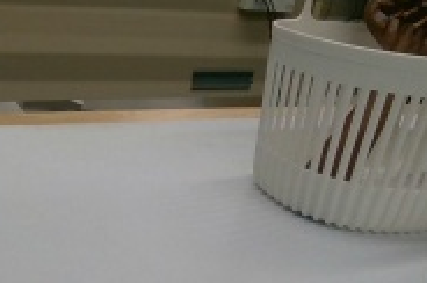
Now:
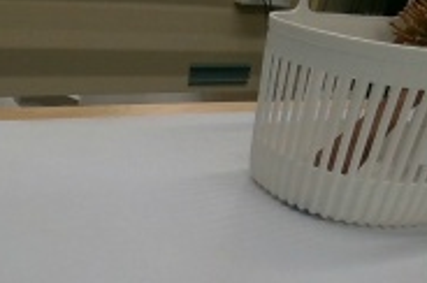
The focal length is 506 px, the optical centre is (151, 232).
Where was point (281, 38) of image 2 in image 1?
[285, 46]
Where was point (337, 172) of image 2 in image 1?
[340, 179]
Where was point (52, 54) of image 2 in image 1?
[56, 59]
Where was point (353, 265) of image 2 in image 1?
[356, 271]
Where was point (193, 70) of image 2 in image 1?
[196, 75]
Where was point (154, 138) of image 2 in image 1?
[158, 143]
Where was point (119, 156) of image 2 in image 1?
[123, 162]
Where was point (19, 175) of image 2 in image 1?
[25, 180]
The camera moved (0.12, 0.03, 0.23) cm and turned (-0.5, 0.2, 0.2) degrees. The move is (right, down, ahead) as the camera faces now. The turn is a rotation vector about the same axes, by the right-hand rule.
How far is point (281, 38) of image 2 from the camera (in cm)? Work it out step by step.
Match in image 1: (285, 46)
Lens distortion: small
With the camera's turn undone = (285, 46) rotated by (0.5, -0.2, -0.2) degrees = (283, 41)
Disparity in y = 41 - 38 = 3 px, too small to triangulate
Estimated depth ≈ 27.5 cm
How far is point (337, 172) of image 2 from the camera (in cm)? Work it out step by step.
Match in image 1: (340, 179)
Lens distortion: small
With the camera's turn undone = (340, 179) rotated by (0.5, -0.2, -0.2) degrees = (338, 174)
Disparity in y = 174 - 172 = 2 px, too small to triangulate
Estimated depth ≈ 27.7 cm
